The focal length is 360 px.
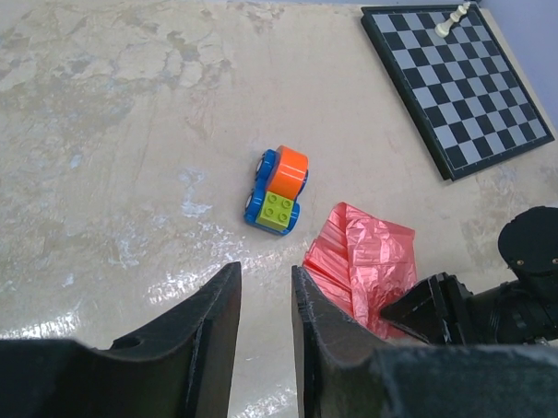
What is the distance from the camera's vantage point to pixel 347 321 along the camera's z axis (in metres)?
0.089

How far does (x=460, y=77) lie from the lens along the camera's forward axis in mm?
619

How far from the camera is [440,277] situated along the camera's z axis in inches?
14.23

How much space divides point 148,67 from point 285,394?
396mm

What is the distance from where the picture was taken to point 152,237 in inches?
14.37

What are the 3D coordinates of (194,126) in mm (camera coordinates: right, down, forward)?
(-99, -96, 422)

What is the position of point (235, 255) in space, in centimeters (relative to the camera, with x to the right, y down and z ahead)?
(-4.7, 5.1, 39.1)

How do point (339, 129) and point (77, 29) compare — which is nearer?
point (77, 29)

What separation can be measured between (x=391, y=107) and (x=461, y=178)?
15.3 cm

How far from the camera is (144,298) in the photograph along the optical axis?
0.344 metres

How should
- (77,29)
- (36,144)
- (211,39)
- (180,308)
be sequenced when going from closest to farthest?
(180,308)
(36,144)
(77,29)
(211,39)

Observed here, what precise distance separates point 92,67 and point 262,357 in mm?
365

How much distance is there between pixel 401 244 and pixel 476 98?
333 millimetres

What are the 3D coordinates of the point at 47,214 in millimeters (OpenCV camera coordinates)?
(-216, 5, 337)

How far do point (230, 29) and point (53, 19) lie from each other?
0.207 meters

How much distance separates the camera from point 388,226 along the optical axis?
0.472 metres

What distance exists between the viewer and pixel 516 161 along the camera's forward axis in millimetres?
638

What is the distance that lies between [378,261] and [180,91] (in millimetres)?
319

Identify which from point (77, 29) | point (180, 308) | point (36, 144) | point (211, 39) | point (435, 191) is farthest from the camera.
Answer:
point (435, 191)

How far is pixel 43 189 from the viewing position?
0.343 meters

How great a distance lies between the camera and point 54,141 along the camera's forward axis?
360 millimetres

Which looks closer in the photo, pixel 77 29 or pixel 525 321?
pixel 525 321
